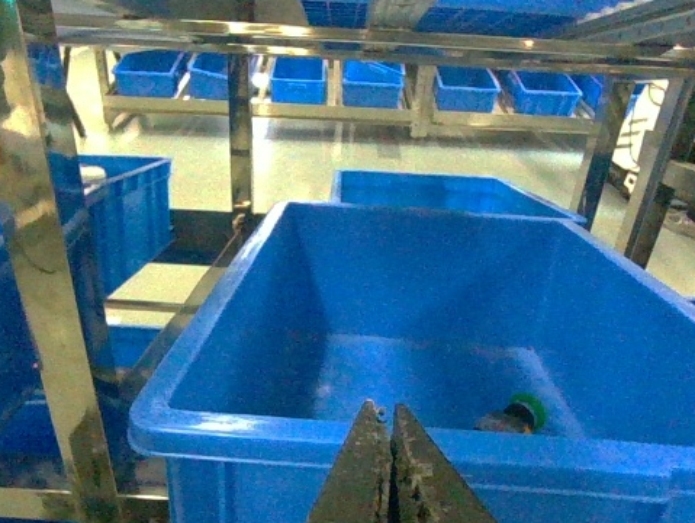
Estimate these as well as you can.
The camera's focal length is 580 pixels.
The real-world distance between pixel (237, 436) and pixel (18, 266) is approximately 0.201m.
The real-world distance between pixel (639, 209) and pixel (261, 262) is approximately 0.829m.
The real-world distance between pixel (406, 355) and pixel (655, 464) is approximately 0.466m.
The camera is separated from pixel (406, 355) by 0.710m.
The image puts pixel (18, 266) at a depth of 0.354m.
